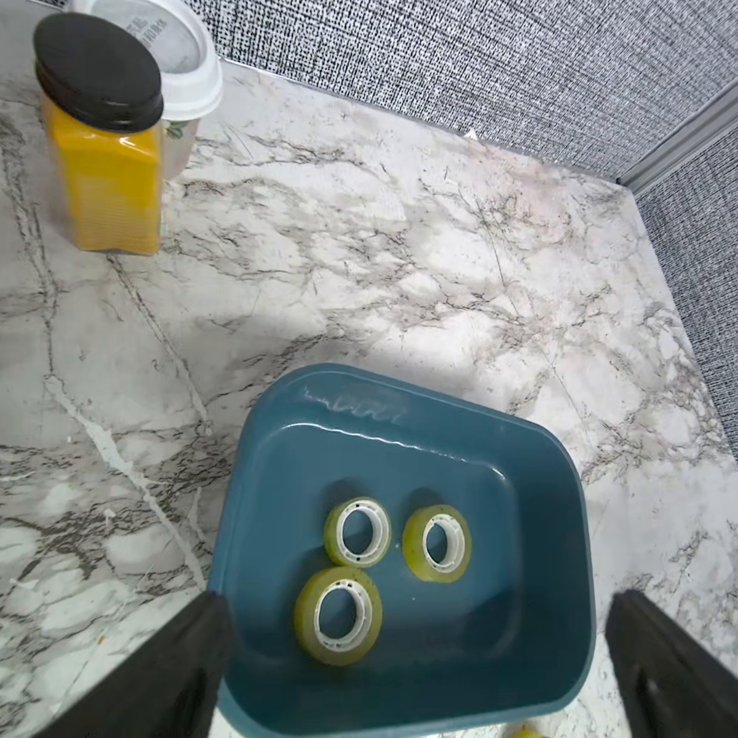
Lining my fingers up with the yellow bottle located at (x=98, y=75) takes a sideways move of 12.3 cm to the left.
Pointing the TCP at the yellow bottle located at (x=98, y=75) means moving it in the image up.
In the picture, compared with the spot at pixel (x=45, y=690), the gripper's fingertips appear higher.
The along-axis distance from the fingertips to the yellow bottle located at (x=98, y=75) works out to 13.2 cm.
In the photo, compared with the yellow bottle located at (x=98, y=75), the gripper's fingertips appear lower.
